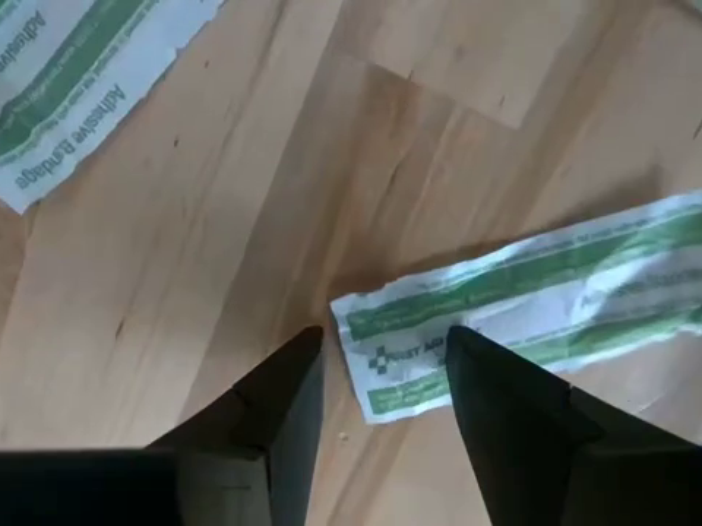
If I'm looking through this camera, how far away is the bare table at (236, 219)?
=> 101 mm
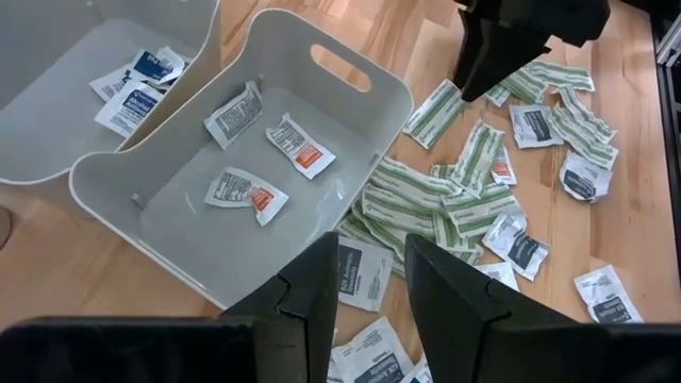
If I'm looking through this camera, how far away is the white square packet at (362, 273)?
=> 271 mm
